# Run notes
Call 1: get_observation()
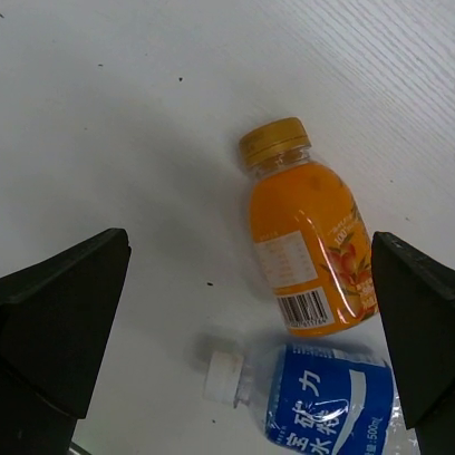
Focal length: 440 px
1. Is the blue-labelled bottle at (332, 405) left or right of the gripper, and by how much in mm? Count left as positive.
-47
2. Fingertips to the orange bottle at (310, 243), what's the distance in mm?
81
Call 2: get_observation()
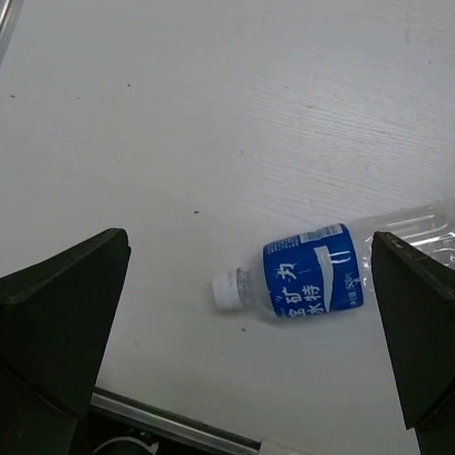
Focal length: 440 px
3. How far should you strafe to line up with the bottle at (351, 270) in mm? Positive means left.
-71
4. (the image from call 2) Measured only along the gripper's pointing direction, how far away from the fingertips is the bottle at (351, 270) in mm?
78
